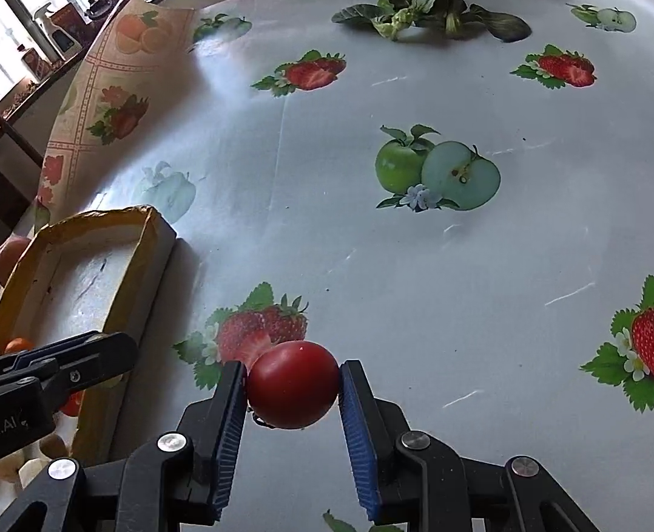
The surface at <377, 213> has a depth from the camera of 25.5 cm.
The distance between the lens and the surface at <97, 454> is 18.8 cm.
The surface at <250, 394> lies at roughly 10.7 cm from the camera.
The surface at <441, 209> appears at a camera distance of 24.1 cm.
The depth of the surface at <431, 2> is 31.4 cm.
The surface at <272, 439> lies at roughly 18.7 cm from the camera.
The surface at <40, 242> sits 31.9 cm from the camera.
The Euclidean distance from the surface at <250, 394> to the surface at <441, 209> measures 18.4 cm.
